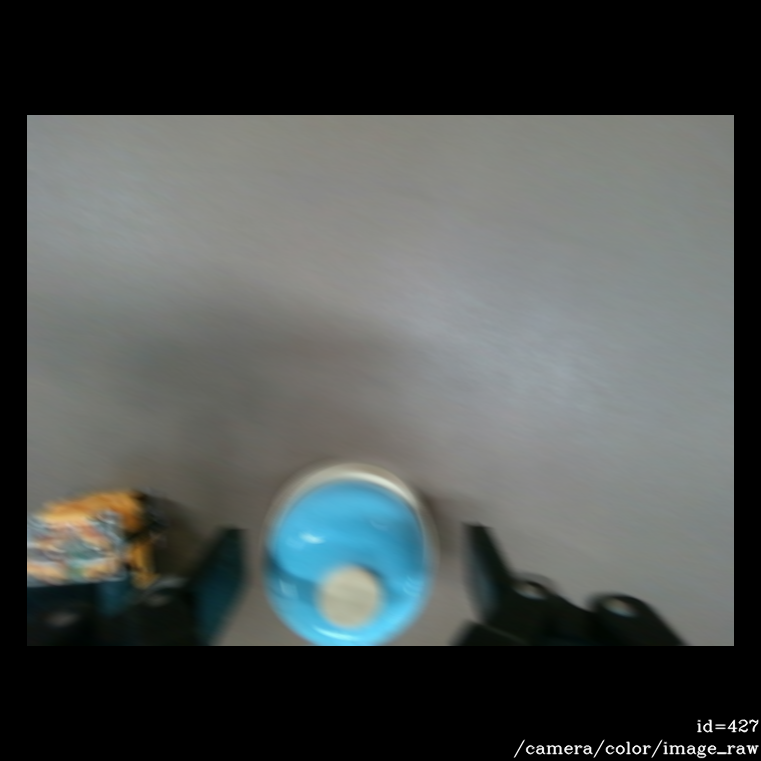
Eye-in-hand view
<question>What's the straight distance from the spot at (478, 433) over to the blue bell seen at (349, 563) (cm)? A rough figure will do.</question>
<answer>Approx. 7 cm</answer>
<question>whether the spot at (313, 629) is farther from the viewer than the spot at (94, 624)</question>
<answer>Yes</answer>
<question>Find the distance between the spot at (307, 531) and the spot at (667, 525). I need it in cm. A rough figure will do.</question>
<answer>Approx. 15 cm</answer>
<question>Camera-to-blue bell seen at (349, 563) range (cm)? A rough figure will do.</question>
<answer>Approx. 14 cm</answer>
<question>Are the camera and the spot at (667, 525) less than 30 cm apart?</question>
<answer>Yes</answer>
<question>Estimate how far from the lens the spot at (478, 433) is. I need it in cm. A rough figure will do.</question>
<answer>Approx. 17 cm</answer>
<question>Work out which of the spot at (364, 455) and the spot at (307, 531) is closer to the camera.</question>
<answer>The spot at (307, 531)</answer>
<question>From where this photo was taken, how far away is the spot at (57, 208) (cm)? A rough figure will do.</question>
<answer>Approx. 16 cm</answer>
